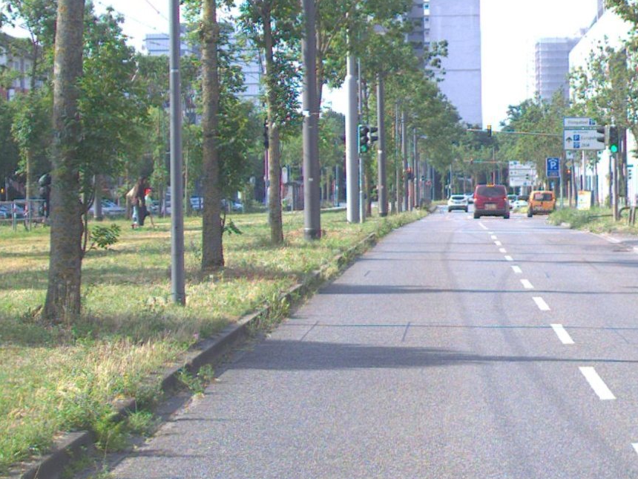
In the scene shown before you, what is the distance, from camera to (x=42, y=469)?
1194 centimetres

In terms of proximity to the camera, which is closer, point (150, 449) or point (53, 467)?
point (53, 467)

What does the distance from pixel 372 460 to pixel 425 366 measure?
22.2 feet

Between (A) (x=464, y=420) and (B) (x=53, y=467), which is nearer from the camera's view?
(B) (x=53, y=467)

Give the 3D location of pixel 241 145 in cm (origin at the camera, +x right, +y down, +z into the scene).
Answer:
(-104, -125, 3427)

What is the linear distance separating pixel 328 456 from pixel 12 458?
8.07ft

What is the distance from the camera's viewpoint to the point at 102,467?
42.9 feet

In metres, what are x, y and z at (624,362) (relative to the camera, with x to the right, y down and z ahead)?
(2.53, 1.01, 20.96)

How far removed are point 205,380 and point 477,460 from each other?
4.37 m

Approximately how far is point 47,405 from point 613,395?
15.7ft

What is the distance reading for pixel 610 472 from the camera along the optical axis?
13136 millimetres

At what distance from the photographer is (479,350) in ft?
73.3

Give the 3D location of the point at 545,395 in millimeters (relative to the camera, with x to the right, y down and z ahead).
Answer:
(1584, 1083, 17764)

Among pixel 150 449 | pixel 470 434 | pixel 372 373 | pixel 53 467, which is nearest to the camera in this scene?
pixel 53 467

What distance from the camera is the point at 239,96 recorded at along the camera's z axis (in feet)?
113

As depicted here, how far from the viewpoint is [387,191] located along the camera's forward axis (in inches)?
3038

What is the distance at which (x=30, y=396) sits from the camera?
14861 millimetres

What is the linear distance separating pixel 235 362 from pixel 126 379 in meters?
4.22

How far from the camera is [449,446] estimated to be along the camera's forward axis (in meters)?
14.4

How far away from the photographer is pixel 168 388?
15.9 meters

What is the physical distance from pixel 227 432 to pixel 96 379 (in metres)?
1.45

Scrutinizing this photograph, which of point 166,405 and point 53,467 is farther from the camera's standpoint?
point 166,405

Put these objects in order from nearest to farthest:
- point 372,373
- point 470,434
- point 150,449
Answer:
1. point 150,449
2. point 470,434
3. point 372,373
